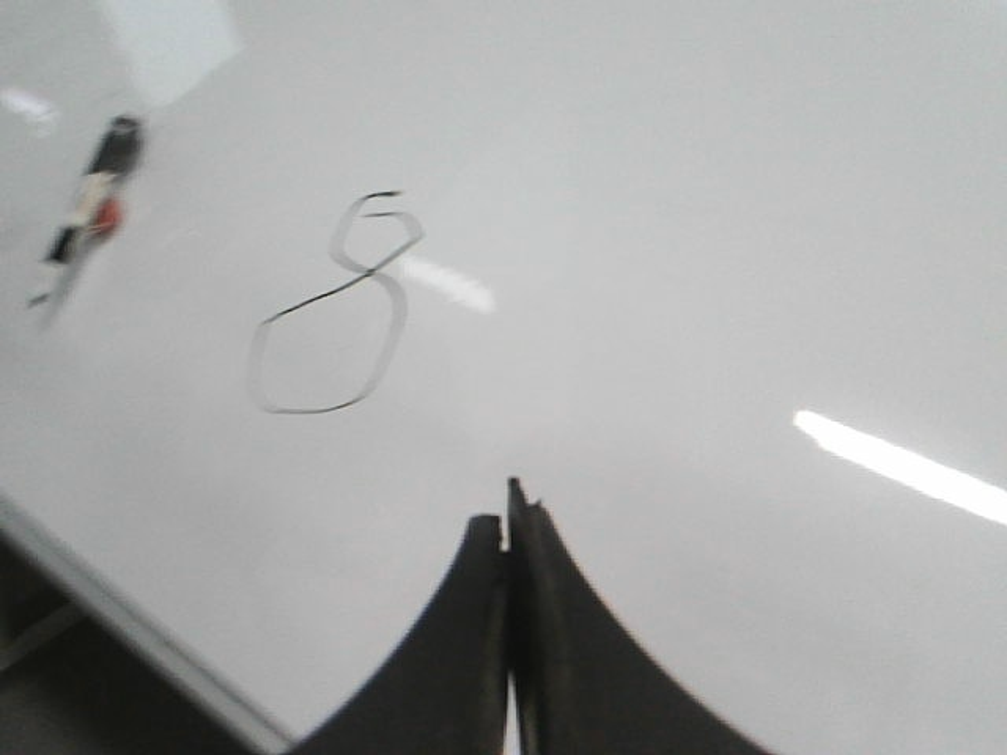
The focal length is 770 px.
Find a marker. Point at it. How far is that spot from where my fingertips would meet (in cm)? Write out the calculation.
Where the fingertips would meet: pixel (518, 571), depth ≈ 11.7 cm
Marker: pixel (96, 213), depth ≈ 55.6 cm
Forward = object depth - fingertip depth = 55.6 - 11.7 = 43.9 cm
Right of the fingertips ≈ -28.8 cm
Down from the fingertips ≈ -13.6 cm
Distance = √(forward² + right² + down²) = √(43.9² + (-28.8)² + (-13.6)²) = 54.2 cm
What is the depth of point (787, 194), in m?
0.375
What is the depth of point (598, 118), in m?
0.416
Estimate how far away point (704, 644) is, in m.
0.355
